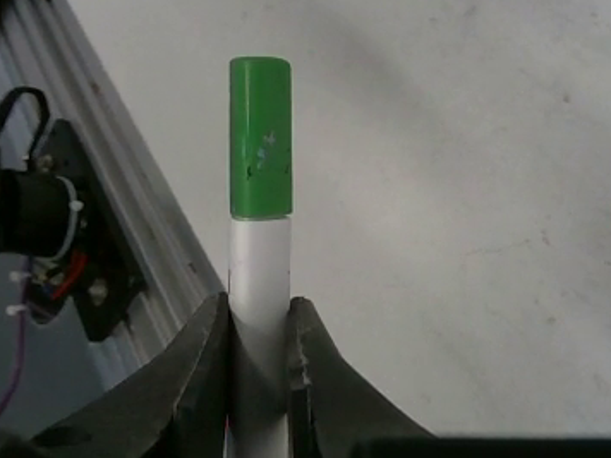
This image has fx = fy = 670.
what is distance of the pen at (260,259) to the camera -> 129 millimeters from the camera.
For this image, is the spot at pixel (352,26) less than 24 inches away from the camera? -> yes
